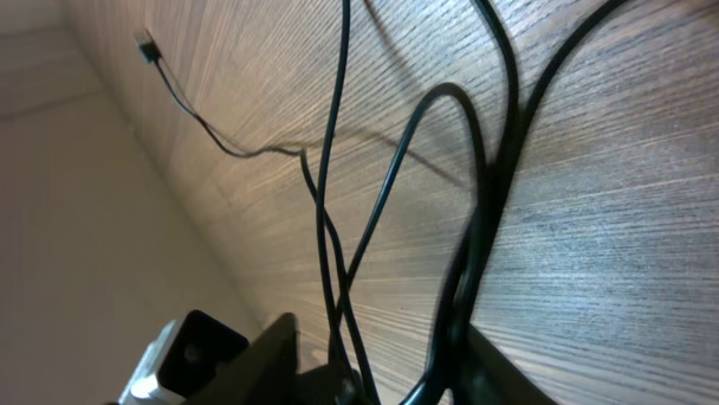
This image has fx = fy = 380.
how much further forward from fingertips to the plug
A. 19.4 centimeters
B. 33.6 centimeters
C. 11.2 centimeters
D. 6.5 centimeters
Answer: B.
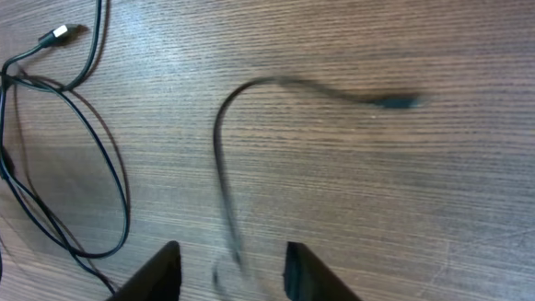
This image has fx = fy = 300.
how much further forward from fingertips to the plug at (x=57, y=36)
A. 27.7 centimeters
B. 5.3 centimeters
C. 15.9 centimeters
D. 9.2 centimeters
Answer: C.
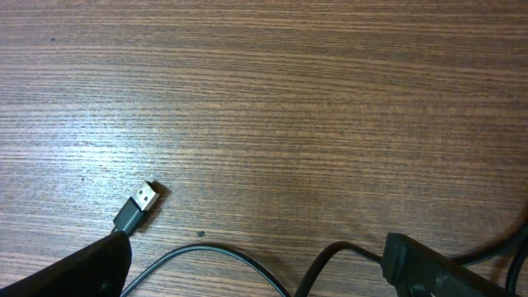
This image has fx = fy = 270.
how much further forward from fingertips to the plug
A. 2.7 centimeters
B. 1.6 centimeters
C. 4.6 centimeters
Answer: C.
